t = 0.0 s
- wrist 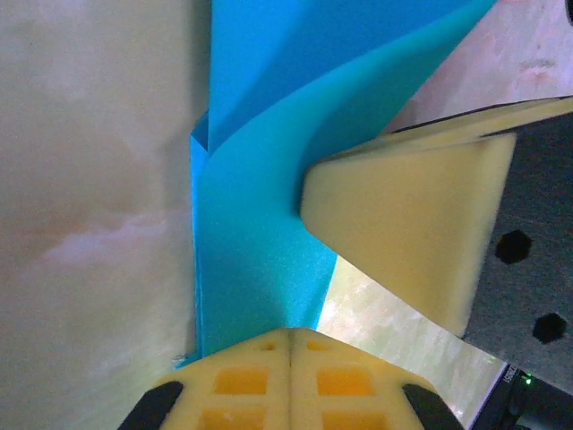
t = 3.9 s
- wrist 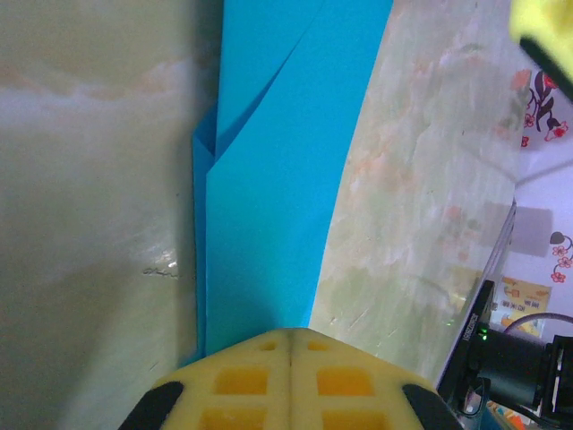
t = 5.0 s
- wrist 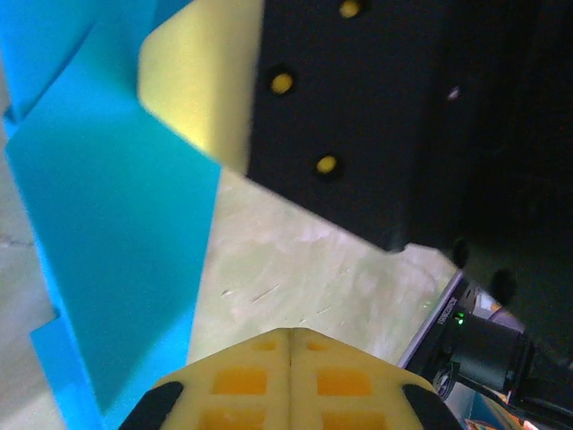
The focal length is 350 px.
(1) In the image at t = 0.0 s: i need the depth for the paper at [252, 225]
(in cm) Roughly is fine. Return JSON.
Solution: {"value_cm": 8}
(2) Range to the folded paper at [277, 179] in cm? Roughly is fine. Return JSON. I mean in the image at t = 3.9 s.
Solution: {"value_cm": 8}
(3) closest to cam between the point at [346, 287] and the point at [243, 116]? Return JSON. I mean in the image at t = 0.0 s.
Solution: {"value": "point at [243, 116]"}
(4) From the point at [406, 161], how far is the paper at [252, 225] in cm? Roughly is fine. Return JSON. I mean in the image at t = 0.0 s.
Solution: {"value_cm": 3}
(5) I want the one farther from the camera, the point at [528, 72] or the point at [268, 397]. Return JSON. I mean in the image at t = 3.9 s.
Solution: {"value": "point at [528, 72]"}
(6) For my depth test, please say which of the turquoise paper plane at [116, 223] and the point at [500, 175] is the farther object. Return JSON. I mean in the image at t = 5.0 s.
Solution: {"value": "turquoise paper plane at [116, 223]"}
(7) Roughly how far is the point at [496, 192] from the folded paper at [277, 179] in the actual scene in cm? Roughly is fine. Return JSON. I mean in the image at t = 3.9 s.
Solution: {"value_cm": 39}
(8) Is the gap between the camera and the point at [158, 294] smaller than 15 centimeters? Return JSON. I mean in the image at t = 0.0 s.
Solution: {"value": true}
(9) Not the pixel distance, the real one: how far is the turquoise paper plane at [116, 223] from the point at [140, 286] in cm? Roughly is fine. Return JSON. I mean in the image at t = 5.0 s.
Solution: {"value_cm": 2}
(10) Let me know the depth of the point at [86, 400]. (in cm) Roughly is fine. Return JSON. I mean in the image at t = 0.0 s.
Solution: {"value_cm": 6}
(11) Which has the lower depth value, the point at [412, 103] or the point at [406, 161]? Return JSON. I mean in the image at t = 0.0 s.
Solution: {"value": "point at [406, 161]"}
